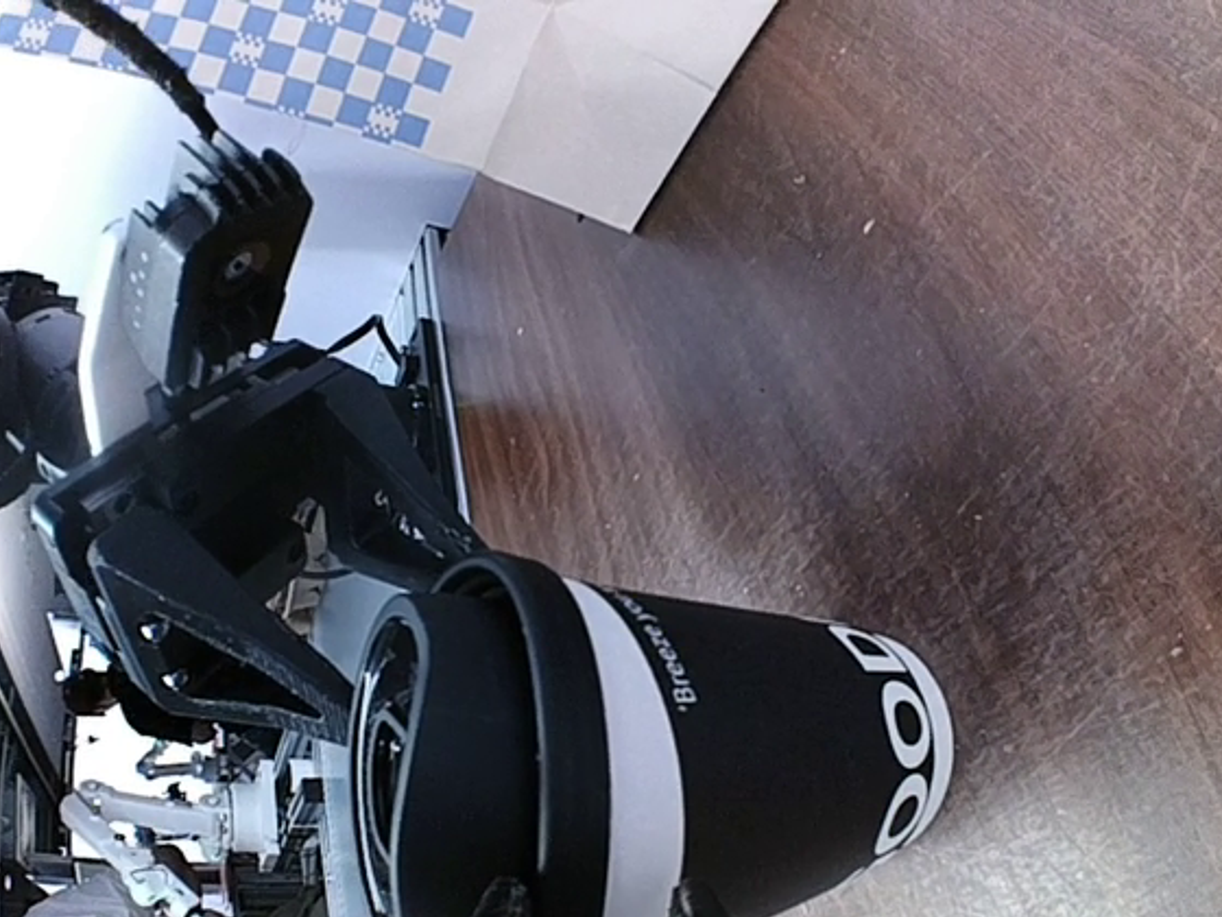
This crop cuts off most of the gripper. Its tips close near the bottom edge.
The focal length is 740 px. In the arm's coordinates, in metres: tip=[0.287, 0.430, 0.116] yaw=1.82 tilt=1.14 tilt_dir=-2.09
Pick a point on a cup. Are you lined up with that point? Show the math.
Cup: pixel (756, 741)
Going straight down, the gripper lands at: (603, 915)
Error right in the picture ≈ -0.003 m
Error up in the picture ≈ 0.024 m
Picture right, in the arm's axes = (cos(yaw), sin(yaw)) = (cos(1.82), sin(1.82)) = (-0.247, 0.969)
Picture up, in the arm's axes = (-sin(yaw), cos(yaw)) = (-0.969, -0.247)
Move = error right × picture right + error up × picture up = -0.003 × (-0.247, 0.969) + 0.024 × (-0.969, -0.247) = (-0.023, -0.009) m
New position = tip + move = (0.287, 0.430) + (-0.023, -0.009) = (0.264, 0.421) m
Distance to move = √((-0.023)² + (-0.009)²) = 0.025 m
Lined up (within 0.02 m)? 0.025 ≥ 0.02, so no
